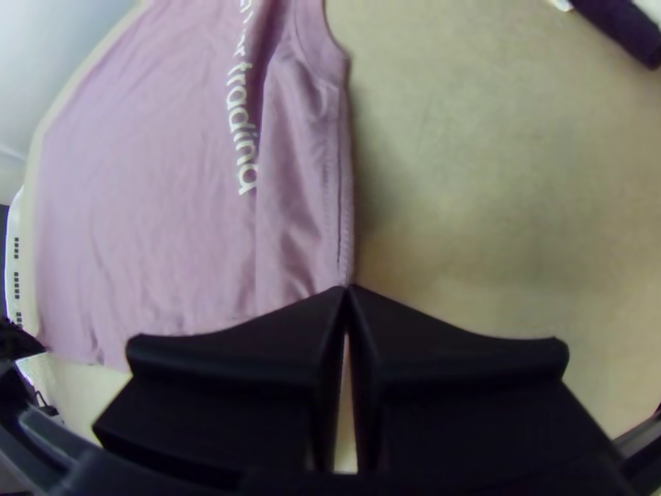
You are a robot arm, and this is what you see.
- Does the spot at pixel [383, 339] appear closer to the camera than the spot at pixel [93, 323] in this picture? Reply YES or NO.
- YES
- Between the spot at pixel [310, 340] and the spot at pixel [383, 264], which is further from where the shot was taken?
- The spot at pixel [383, 264]
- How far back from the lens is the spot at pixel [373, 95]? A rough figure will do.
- 14 centimetres
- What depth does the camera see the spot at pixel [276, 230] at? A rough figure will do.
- 15 centimetres
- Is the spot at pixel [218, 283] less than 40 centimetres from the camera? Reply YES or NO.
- YES
